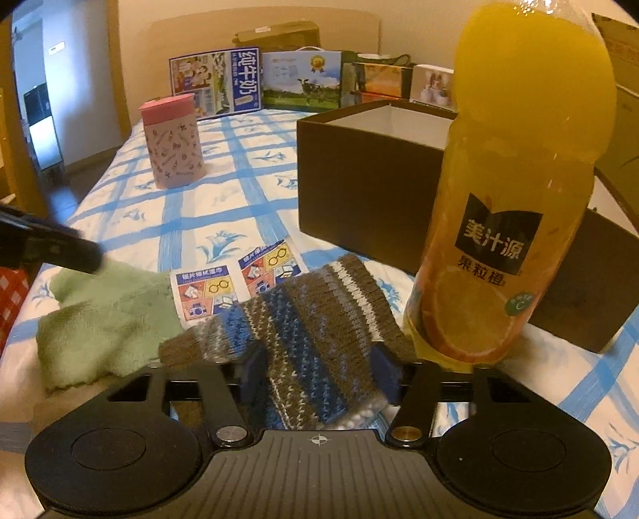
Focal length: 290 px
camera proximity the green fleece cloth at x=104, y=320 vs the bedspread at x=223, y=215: the green fleece cloth
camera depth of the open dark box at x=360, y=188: 23.8 centimeters
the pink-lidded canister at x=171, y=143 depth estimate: 36.1 centimeters
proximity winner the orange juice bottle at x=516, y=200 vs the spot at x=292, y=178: the orange juice bottle at x=516, y=200
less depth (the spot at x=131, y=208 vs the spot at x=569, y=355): the spot at x=569, y=355
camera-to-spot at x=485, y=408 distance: 6.1 centimeters
